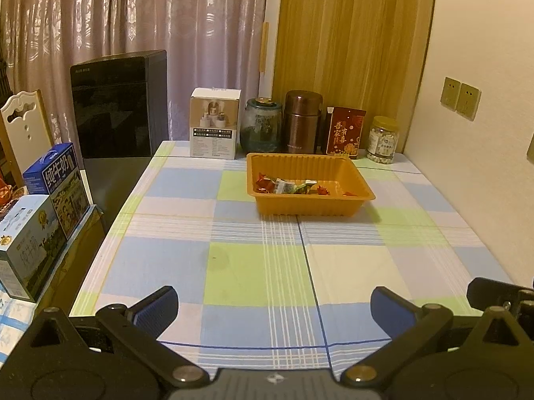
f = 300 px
Q: I need the width of the white box near (213,106).
1. 0.136 m
2. 0.323 m
3. 0.210 m
A: 1. 0.136 m
Q: Which lies at the greater depth: the small jar near (385,130) or the white box near (213,106)?
1. the white box
2. the small jar
A: 2. the small jar
